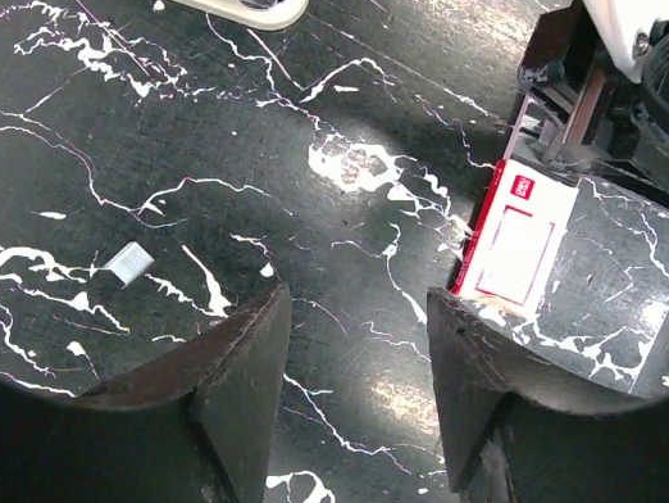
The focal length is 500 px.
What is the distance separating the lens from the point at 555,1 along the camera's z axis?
0.233 meters

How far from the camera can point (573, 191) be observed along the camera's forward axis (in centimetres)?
23.0

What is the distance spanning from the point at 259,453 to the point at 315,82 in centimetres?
16.7

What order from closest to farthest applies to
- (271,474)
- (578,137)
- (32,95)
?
(578,137) < (32,95) < (271,474)

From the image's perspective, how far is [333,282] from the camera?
0.773ft

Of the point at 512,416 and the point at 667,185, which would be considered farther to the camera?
the point at 667,185

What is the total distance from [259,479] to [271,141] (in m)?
0.152

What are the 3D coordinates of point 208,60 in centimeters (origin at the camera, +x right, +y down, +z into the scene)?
(-5.6, -8.5, 22.3)

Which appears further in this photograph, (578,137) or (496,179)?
(496,179)

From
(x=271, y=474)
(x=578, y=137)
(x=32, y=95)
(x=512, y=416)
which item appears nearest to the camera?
(x=512, y=416)

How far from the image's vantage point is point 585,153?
12.0cm

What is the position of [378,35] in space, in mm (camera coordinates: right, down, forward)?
(21, -100, 228)

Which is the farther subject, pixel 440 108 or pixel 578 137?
pixel 440 108

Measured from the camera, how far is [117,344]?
0.754 ft

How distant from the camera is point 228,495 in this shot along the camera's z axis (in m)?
0.089

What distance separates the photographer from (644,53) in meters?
0.109

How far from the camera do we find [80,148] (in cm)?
22.1

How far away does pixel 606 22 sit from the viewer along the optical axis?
10.3cm

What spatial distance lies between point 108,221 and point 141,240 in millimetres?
16

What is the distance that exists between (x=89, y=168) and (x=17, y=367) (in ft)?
0.304

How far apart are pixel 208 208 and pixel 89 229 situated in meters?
0.052

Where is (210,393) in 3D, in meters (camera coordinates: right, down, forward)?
(-0.019, 0.022, 0.078)

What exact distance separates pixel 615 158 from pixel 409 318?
0.139 metres
